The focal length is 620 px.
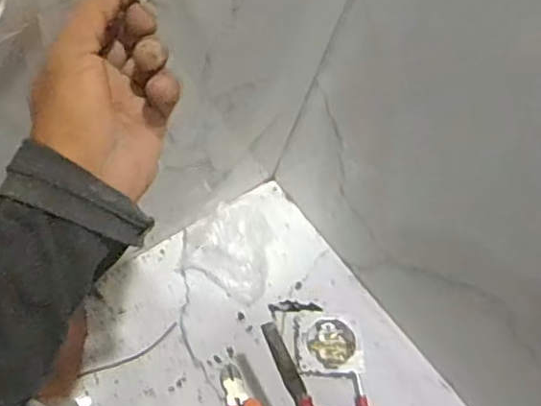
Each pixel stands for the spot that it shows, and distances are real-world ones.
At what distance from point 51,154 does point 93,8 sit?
85 mm

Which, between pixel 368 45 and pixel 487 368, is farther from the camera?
pixel 487 368

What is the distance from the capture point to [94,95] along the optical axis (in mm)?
318

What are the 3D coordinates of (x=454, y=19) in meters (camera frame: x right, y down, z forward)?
(0.131, -0.135, 0.514)

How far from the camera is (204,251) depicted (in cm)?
76.8

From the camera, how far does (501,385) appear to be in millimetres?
686

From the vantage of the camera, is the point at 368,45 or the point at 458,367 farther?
the point at 458,367

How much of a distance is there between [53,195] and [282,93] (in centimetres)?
38.6

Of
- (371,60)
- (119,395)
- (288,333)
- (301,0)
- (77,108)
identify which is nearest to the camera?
(77,108)

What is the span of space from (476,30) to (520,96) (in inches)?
2.29

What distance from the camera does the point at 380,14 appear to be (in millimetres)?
555

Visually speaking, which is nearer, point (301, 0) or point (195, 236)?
point (301, 0)

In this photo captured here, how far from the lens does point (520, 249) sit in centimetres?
57.3

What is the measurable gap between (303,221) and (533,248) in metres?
0.314

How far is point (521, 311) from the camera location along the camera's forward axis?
61.2cm

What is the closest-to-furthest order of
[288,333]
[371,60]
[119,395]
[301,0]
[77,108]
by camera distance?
[77,108] → [301,0] → [371,60] → [119,395] → [288,333]

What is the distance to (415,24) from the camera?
538 mm

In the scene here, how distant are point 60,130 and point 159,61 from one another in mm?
69

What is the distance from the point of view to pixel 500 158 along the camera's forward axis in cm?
54.3

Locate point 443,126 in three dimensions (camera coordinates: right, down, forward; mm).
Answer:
(140, -63, 570)

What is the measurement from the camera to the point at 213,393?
0.693m

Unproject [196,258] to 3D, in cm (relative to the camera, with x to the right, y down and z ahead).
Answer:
(-9.4, 6.9, 76.5)

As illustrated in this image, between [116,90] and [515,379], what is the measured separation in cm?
50.1
